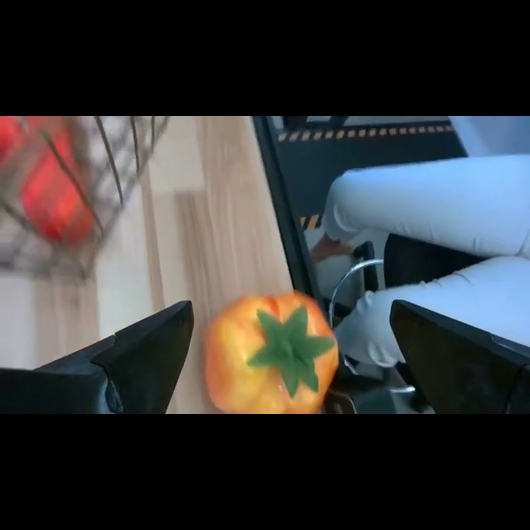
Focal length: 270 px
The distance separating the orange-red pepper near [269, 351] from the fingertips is 4 cm.
